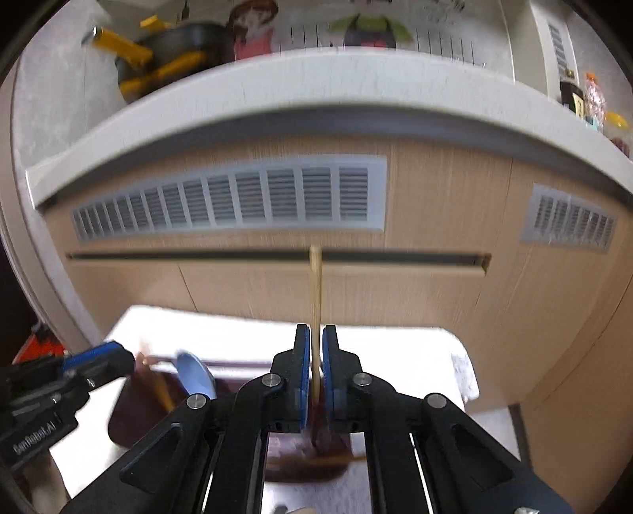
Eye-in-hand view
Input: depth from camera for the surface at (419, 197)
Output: approx. 234mm
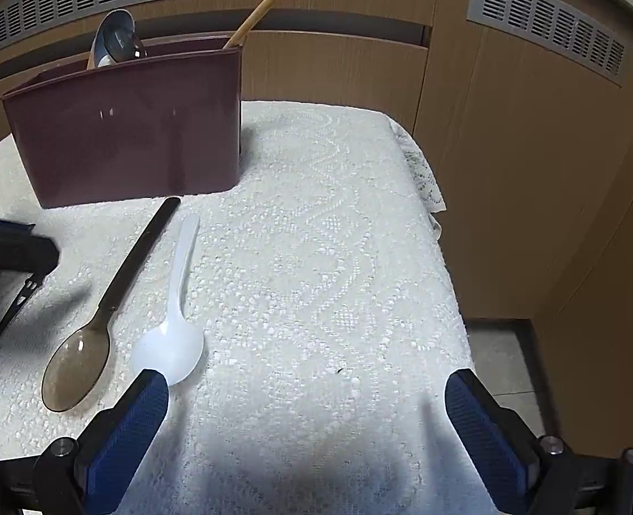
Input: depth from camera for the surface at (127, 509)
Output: approx. 93mm
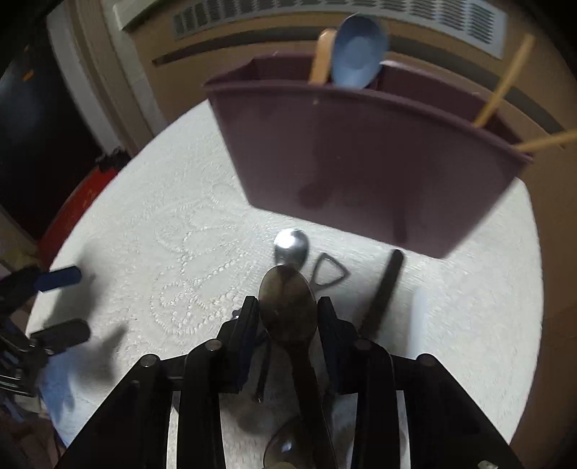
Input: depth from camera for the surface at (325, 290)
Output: approx. 140mm
